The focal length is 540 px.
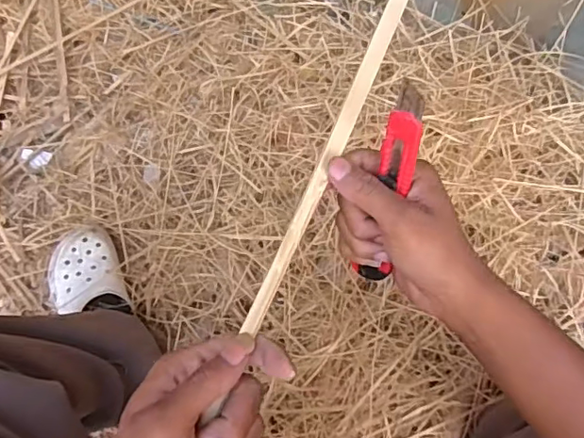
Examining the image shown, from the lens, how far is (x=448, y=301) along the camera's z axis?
0.338 metres

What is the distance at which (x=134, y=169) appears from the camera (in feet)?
3.168

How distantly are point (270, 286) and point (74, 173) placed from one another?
73.5cm

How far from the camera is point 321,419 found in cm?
80.4

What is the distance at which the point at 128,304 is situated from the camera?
0.822 metres

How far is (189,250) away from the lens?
2.923 feet

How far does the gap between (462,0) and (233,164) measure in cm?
56.1

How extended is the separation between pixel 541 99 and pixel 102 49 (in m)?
0.810

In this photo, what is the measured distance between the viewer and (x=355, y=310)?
0.828 meters

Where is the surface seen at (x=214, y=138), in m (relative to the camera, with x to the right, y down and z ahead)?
(-0.134, -0.142, 0.919)

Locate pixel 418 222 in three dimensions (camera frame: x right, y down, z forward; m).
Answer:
(0.075, 0.001, 0.320)

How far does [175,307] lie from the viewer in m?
0.868

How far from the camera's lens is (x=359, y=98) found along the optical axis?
355 millimetres

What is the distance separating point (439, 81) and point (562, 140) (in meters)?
0.226

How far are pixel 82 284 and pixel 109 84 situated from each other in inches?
15.71

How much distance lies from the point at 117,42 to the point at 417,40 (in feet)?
1.919

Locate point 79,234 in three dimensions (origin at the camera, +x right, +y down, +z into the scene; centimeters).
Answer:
(-33.6, 2.0, 85.9)

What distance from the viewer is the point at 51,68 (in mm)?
1003
